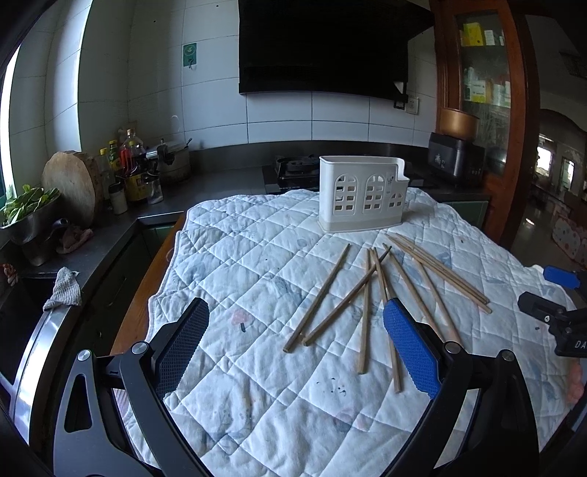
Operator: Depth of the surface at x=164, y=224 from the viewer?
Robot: 63.4 cm from the camera.
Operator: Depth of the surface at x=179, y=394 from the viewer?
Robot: 16.5 cm from the camera.
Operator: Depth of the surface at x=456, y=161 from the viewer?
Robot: 82.5 cm from the camera.
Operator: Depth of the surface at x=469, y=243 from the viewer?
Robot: 39.9 cm from the camera.
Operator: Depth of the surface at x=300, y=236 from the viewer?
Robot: 43.6 cm from the camera.
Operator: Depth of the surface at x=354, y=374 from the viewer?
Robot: 19.3 cm from the camera.
